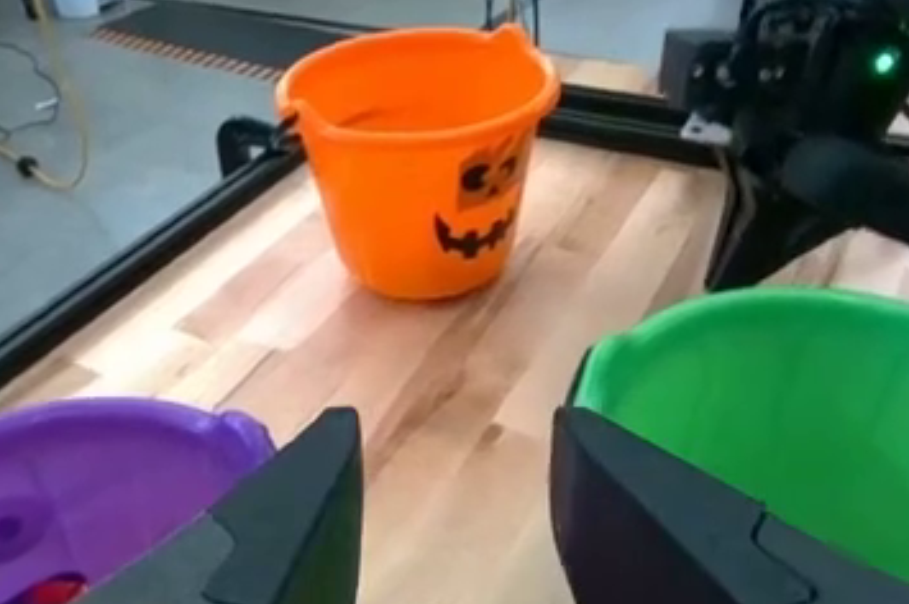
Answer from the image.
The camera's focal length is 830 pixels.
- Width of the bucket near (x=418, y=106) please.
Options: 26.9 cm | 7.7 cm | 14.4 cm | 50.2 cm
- 14.4 cm
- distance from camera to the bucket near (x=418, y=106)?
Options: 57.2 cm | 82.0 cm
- 57.2 cm
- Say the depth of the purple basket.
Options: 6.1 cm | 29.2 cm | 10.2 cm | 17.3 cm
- 29.2 cm
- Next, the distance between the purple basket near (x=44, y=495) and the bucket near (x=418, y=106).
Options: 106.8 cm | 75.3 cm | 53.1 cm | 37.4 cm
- 37.4 cm
